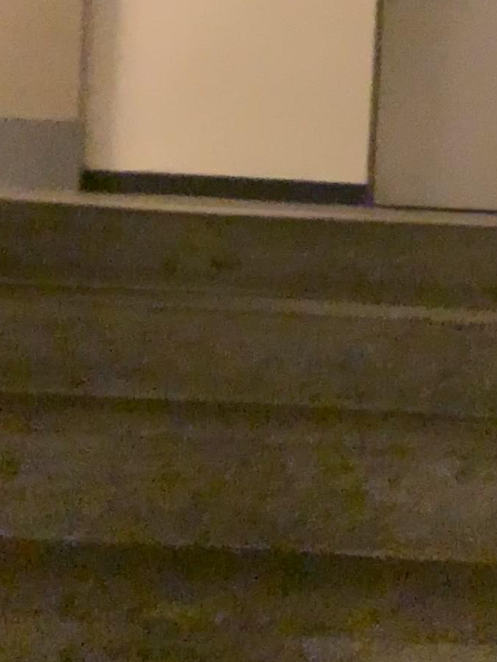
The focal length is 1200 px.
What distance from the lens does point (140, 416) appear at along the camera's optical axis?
1.94 meters

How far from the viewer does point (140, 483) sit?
69.8 inches

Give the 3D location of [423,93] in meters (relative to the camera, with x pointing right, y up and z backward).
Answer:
(0.71, 0.96, -4.76)

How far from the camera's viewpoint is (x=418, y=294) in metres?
2.25

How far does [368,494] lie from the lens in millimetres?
1742

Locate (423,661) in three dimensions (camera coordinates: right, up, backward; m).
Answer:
(0.21, -0.40, -1.49)

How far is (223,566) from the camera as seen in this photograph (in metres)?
1.67

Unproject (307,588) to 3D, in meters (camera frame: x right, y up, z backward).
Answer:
(0.08, -0.33, -1.58)

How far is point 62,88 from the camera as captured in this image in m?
4.73

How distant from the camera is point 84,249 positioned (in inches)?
93.2

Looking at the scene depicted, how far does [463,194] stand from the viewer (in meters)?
4.78

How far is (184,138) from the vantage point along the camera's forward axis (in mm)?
4740
